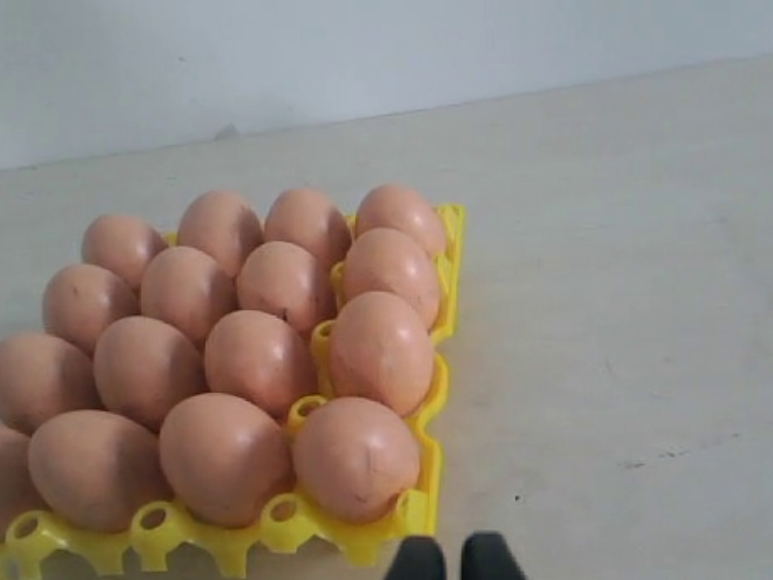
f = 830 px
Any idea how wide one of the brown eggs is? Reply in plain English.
The real-world width of one of the brown eggs is close to 4.4 cm.
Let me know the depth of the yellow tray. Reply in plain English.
Along the camera's viewing axis, the yellow tray is 29.1 cm out.
